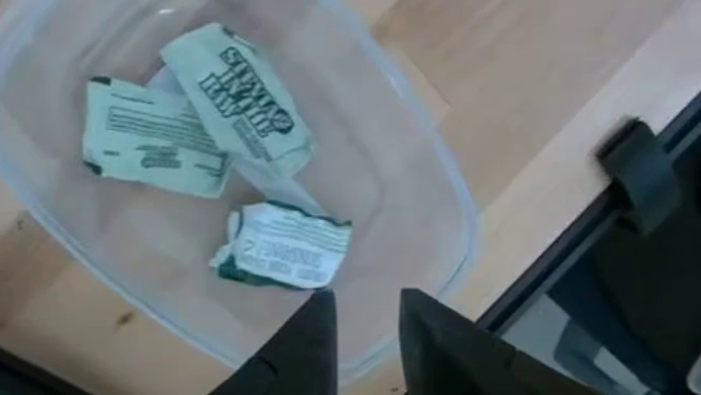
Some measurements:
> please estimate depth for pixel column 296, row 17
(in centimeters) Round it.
roughly 17 centimeters
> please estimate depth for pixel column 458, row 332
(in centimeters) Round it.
roughly 8 centimeters
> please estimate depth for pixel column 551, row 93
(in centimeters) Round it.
roughly 21 centimeters
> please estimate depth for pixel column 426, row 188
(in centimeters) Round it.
roughly 21 centimeters
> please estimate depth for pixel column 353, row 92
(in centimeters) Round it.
roughly 18 centimeters
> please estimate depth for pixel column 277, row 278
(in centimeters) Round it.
roughly 18 centimeters
